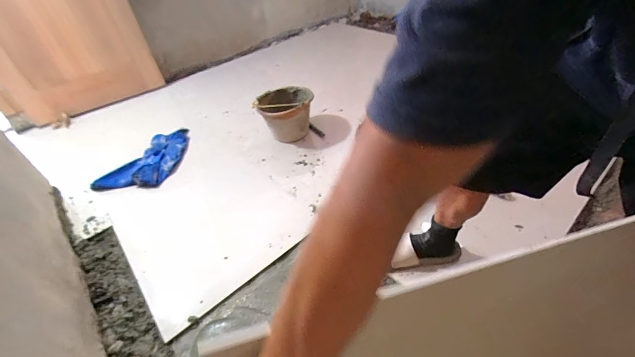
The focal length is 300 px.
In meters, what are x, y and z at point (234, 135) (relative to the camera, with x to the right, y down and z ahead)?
(-0.458, -0.237, 1.638)

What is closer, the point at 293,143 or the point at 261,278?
the point at 261,278

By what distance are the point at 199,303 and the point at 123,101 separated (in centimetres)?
176.0

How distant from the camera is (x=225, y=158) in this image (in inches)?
57.17

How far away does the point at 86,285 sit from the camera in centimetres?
98.4

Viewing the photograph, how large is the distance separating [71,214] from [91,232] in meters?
0.183

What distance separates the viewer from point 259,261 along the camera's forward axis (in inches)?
39.92

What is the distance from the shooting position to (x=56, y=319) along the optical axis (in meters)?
0.705

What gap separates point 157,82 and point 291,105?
4.732 feet

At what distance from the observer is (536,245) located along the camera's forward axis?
11.90 inches

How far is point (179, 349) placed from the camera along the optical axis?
829 millimetres

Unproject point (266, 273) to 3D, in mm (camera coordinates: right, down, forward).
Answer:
(-167, 314, 983)

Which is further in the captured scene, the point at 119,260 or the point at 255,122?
the point at 255,122

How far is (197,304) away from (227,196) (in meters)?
0.447

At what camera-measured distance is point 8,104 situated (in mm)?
1788

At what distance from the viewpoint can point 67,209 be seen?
4.251 feet

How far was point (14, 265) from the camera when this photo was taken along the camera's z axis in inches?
27.26

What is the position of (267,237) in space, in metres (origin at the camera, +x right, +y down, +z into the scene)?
(-0.180, 0.212, 1.074)

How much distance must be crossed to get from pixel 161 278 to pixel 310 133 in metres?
0.933

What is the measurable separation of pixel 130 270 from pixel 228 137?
808 millimetres

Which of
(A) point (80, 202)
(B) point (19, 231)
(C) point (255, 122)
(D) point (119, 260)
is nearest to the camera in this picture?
(B) point (19, 231)

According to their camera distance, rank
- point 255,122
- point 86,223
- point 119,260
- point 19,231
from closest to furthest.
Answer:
point 19,231 → point 119,260 → point 86,223 → point 255,122

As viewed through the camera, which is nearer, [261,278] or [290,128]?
[261,278]
